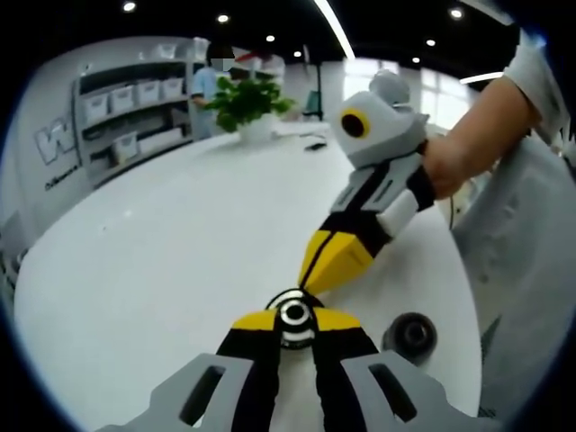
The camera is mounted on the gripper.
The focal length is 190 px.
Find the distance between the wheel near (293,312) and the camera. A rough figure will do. 5in.
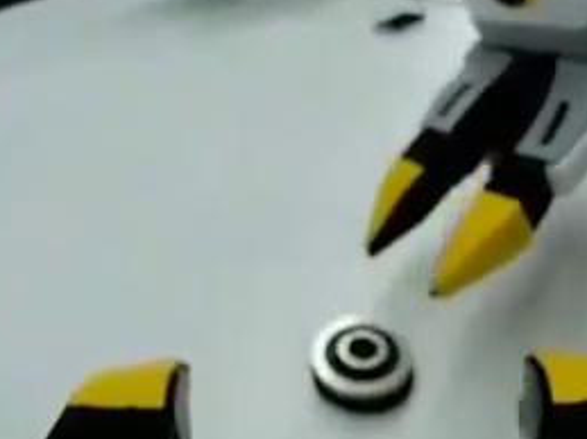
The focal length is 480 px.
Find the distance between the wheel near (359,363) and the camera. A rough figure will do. 7in.
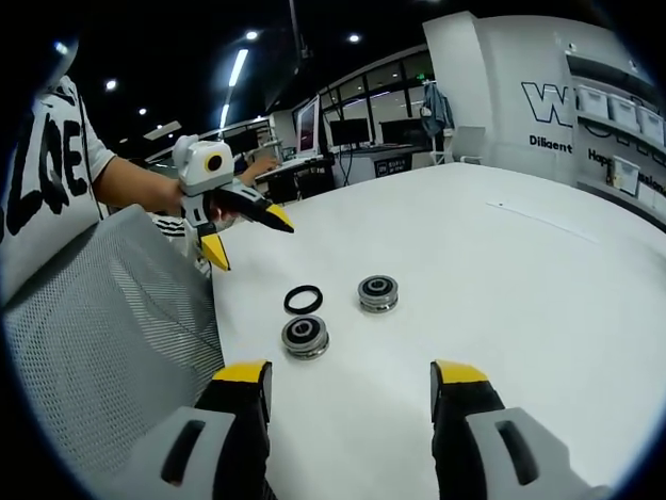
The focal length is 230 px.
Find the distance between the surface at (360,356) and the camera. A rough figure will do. 7in.
